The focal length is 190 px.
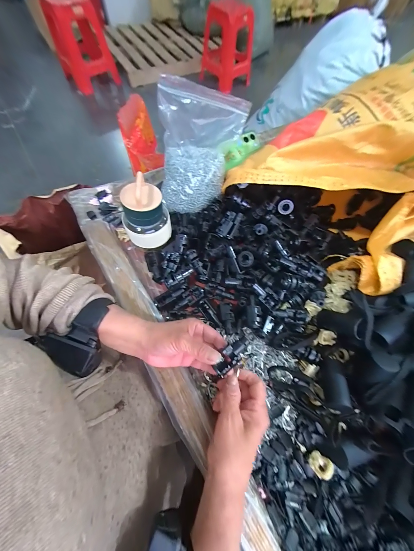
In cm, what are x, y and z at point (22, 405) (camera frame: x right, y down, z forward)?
(-14.6, 10.3, 15.8)

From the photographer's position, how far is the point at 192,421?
0.880 feet

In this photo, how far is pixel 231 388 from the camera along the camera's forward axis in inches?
9.24

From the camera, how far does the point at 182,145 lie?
14.28 inches

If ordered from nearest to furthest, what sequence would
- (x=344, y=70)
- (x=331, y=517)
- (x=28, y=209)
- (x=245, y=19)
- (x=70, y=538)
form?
(x=70, y=538) < (x=331, y=517) < (x=28, y=209) < (x=344, y=70) < (x=245, y=19)

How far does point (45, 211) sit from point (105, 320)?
657 millimetres

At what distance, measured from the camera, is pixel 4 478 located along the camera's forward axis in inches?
5.19

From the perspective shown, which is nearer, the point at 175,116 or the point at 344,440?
the point at 344,440

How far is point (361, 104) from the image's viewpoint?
400 mm

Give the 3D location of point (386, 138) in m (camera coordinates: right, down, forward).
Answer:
(0.250, -0.191, 0.263)

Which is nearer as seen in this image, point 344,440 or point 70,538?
point 70,538

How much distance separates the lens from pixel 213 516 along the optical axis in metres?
0.188

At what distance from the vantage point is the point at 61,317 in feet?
0.794

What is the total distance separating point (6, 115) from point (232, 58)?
210.0 centimetres

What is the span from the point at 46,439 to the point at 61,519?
0.164 feet

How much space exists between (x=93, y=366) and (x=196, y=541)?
0.669ft

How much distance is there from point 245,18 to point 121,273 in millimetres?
2373

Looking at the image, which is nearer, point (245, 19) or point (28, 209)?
point (28, 209)

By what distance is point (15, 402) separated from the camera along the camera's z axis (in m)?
0.157

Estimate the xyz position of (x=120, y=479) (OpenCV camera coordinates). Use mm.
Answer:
(-94, 222, 216)

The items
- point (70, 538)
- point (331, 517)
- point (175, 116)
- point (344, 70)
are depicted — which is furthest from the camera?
point (344, 70)

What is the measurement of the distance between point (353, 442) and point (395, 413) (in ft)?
0.215

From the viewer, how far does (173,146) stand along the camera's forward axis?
0.369 m
